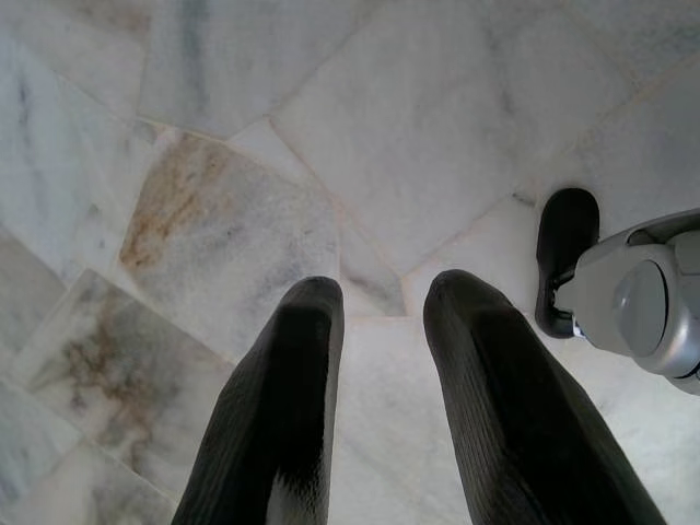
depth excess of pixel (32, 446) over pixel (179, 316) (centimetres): 15.8
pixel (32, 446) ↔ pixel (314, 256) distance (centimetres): 78.7
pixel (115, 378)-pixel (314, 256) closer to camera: pixel (314, 256)
